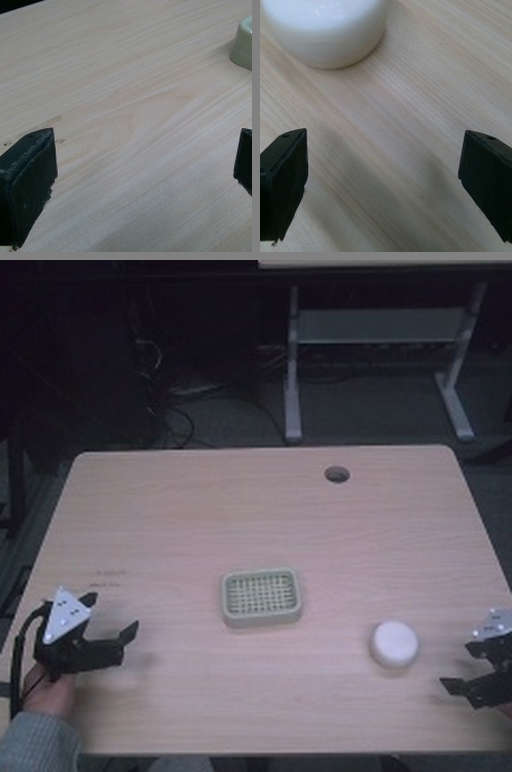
Looking at the white soap bar seen at (x=323, y=29) and the spot at pixel (x=294, y=189), the one further back is the white soap bar seen at (x=323, y=29).
In the real scene, the spot at pixel (x=409, y=58) and the white soap bar seen at (x=323, y=29) are separated by 2.3 in, point to point.
Relative to the spot at pixel (x=314, y=197), the spot at pixel (x=434, y=43) is further back by 1.1 in.
Relative to the camera, the spot at pixel (x=387, y=167) sits at a depth of 4.8 in.
Between the spot at pixel (x=434, y=43) and the spot at pixel (x=387, y=167), the distance is 3.2 in.
Relative to the camera, the spot at pixel (x=409, y=58) sits at a depth of 5.5 in.
The actual distance between the spot at pixel (x=314, y=197) and the spot at pixel (x=427, y=21) is close to 4.9 in.
